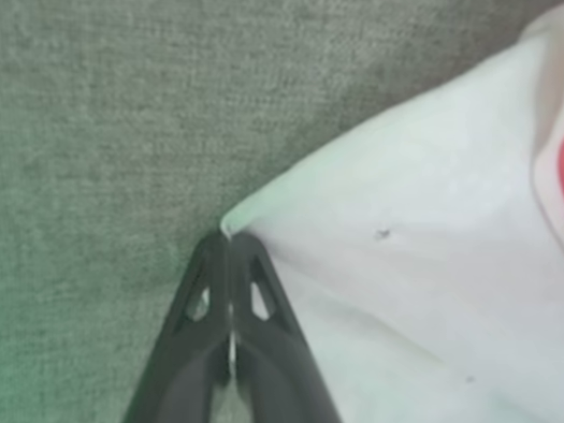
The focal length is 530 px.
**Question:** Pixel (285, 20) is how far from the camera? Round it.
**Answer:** Roughly 8 centimeters.

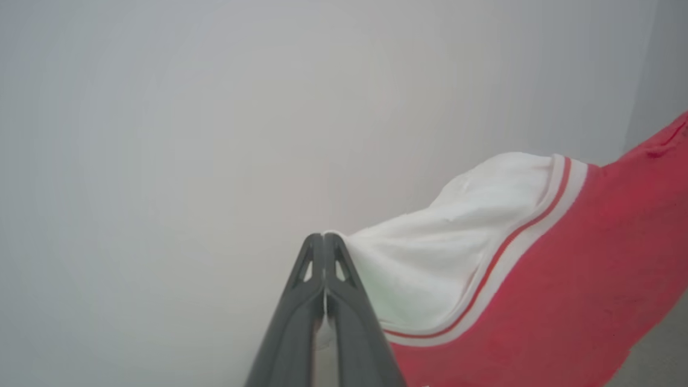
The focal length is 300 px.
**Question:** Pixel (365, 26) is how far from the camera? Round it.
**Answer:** Roughly 36 centimeters.

